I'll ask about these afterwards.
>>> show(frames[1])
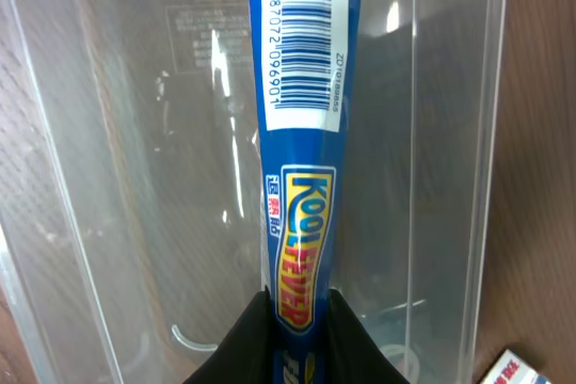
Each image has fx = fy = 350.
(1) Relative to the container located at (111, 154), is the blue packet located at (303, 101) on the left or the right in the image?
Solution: right
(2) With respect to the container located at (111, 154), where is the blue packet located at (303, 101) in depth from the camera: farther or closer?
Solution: closer
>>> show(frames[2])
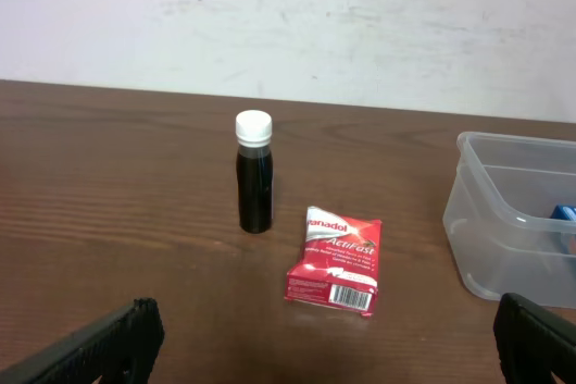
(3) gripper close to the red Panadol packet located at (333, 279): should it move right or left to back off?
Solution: left
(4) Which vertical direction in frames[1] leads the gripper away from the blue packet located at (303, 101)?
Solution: down
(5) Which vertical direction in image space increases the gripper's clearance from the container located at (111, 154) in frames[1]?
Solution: down
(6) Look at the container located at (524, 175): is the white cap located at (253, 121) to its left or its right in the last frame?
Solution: left
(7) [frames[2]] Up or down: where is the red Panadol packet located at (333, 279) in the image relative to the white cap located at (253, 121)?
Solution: down
